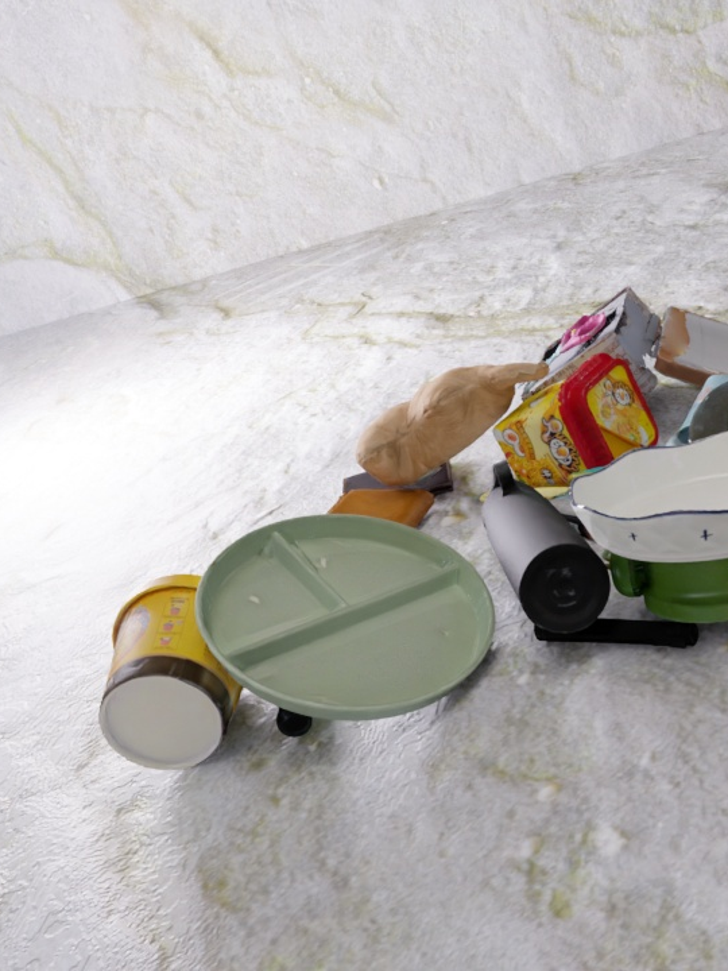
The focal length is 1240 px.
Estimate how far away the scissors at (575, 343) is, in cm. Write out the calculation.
Edge pixels: (518, 392), (610, 312)
Actual span across the view ~ 12.6 cm
Apparent span = sqrt((610 - 518)**2 + (392 - 312)**2) = 122 px
Distance = focal length * actual span / apparent span = 1240 * 12.6 / 122 = 128.1 cm
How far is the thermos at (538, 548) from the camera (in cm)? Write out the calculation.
Edge pixels: (493, 470), (598, 619)
Actual span across the view ~ 14.7 cm
Apparent span = sqrt((598 - 493)**2 + (619 - 470)**2) = 182 px
Distance = focal length * actual span / apparent span = 1240 * 14.7 / 182 = 100.2 cm
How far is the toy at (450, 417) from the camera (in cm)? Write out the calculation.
Edge pixels: (375, 478), (539, 362)
Actual span across the view ~ 20.3 cm
Apparent span = sqrt((539 - 375)**2 + (478 - 362)**2) = 201 px
Distance = focal length * actual span / apparent span = 1240 * 20.3 / 201 = 125.2 cm
